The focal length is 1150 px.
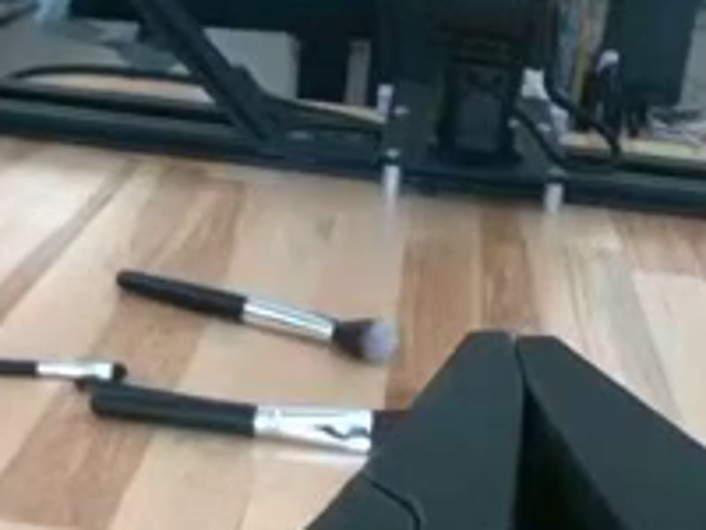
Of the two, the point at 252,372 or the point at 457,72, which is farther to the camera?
the point at 457,72

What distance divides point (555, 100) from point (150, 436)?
0.436m

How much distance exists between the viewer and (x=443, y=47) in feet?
2.391

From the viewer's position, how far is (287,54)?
1.150 m

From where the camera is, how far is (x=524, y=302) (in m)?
0.599

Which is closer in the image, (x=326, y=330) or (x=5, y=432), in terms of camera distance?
(x=5, y=432)

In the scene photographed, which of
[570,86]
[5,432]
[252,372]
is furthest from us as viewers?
[570,86]

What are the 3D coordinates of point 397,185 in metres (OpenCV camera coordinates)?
(0.029, -0.052, 0.737)

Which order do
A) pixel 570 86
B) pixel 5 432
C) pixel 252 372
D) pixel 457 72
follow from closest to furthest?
pixel 5 432, pixel 252 372, pixel 457 72, pixel 570 86

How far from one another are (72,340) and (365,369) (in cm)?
12.9

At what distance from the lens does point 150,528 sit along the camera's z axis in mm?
397

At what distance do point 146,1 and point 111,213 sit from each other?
0.159m

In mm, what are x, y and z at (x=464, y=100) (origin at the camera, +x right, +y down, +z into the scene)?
(73, -108, 739)

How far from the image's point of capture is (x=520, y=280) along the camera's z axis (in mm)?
623

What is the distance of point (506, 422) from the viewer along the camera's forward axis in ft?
0.277

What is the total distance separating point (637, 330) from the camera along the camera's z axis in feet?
1.901

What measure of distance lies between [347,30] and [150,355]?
0.630 metres

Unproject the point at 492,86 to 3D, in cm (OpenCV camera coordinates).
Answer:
(9.2, -11.7, 73.8)

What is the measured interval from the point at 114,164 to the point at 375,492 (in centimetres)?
67.7

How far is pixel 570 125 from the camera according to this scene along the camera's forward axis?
2.670 feet

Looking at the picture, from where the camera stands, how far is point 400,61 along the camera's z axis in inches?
29.21

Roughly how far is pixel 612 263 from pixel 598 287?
0.132 feet
